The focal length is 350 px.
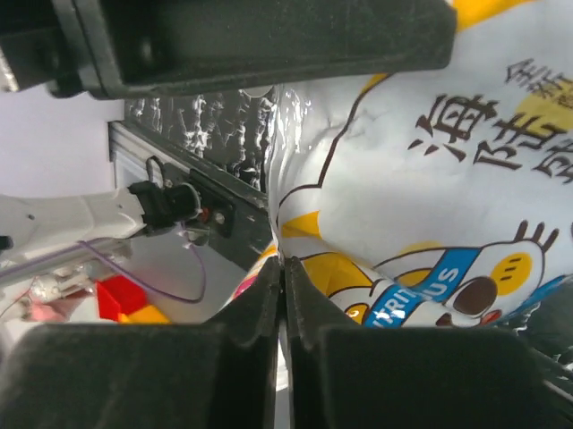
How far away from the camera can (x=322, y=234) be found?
0.143 meters

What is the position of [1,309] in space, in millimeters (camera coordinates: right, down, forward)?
(-942, 302, 1144)

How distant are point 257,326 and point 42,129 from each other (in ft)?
2.585

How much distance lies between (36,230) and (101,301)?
0.638 m

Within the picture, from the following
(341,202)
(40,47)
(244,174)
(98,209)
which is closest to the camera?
(40,47)

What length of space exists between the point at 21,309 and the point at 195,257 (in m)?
0.942

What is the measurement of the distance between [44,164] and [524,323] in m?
0.847

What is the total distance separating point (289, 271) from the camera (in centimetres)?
12.2

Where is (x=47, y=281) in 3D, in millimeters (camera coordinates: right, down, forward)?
(-583, 156, 846)

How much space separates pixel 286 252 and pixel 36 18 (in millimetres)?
107

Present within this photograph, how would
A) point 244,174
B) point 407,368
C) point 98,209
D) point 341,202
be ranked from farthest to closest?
1. point 244,174
2. point 98,209
3. point 341,202
4. point 407,368

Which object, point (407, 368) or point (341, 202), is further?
point (341, 202)

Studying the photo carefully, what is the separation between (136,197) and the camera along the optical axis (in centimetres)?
52.8

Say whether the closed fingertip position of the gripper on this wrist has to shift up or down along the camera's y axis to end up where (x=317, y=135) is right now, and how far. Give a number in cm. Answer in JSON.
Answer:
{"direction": "up", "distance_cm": 4.9}

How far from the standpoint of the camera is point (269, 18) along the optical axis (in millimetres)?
80

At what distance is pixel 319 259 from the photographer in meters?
0.149

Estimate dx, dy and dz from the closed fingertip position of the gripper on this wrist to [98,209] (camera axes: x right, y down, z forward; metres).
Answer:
(-0.249, -0.031, 0.313)

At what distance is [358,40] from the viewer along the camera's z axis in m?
0.082

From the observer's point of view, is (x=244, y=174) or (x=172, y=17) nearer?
(x=172, y=17)

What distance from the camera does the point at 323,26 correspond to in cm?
8.0

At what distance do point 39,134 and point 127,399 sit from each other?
0.821m

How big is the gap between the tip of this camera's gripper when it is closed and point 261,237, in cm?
41.9

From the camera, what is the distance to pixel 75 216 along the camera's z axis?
1.411 ft

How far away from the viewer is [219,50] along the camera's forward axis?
8.3 centimetres

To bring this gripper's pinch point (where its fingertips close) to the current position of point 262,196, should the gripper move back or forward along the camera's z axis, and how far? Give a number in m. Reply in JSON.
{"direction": "forward", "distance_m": 0.391}

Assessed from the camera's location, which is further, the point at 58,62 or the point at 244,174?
the point at 244,174

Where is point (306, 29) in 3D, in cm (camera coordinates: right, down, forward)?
(0.5, -4.4, 8.1)
